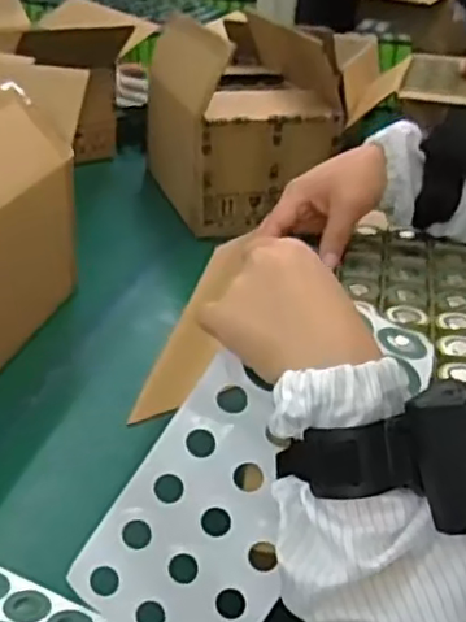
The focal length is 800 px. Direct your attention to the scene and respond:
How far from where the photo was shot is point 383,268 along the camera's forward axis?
65.6 cm

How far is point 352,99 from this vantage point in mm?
1418

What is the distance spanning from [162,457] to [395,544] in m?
0.150

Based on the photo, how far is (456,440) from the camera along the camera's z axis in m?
0.376

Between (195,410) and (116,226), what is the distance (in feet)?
2.240

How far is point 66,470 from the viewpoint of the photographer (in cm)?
65.1

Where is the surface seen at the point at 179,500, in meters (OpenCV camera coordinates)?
(-0.032, 0.113, 0.472)

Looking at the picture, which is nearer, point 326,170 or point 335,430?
point 335,430

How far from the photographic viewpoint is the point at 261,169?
3.427 ft

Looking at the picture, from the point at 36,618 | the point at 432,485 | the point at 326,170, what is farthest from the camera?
the point at 326,170

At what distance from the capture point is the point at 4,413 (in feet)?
2.334

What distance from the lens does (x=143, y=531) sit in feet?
1.550

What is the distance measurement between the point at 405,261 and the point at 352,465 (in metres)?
0.308

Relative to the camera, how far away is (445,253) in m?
0.685

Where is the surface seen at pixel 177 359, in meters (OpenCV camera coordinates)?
(-0.040, 0.034, 0.570)

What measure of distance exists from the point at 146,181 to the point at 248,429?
85.0 cm

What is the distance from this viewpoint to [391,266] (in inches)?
25.95

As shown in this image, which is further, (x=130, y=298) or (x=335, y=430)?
(x=130, y=298)

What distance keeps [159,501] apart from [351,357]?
15.1cm

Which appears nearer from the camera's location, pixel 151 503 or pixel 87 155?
pixel 151 503

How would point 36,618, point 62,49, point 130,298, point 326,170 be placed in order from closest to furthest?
point 36,618 < point 326,170 < point 130,298 < point 62,49

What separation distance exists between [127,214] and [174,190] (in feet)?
0.271

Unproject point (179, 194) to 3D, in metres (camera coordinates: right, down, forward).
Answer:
(-0.073, -0.158, 1.091)
